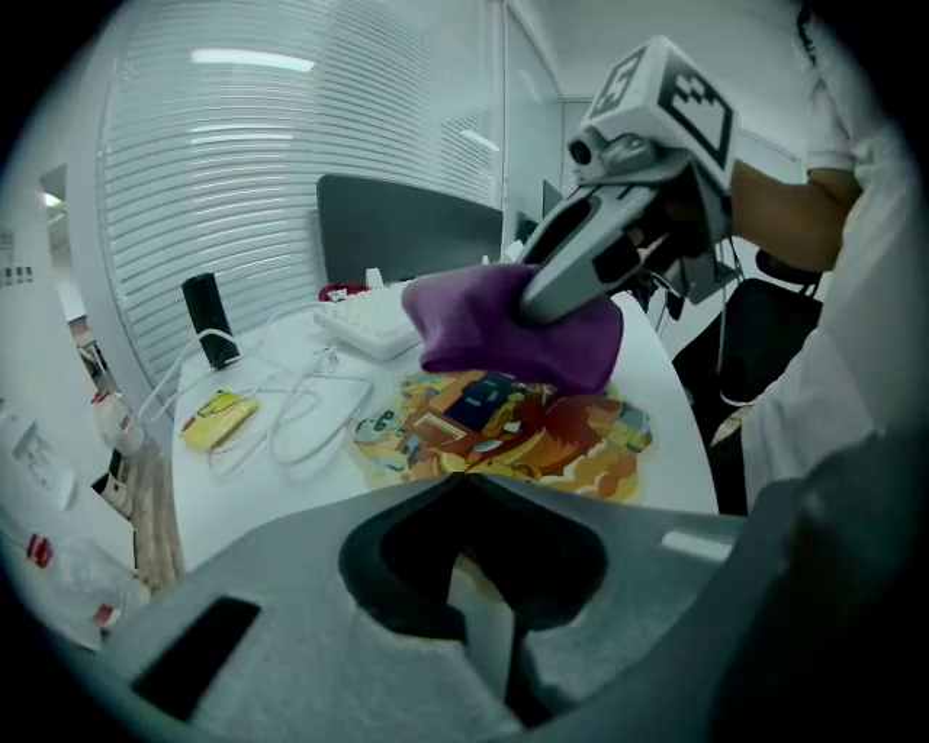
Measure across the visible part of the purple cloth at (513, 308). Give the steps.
True size ~ 6.6 cm
Endpoints: (502, 373), (521, 264)
Size in the image = sqrt((521 - 502)**2 + (373 - 264)**2) = 111 px
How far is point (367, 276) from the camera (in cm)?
43.6
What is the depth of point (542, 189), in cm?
117.7
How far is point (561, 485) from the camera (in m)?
0.109
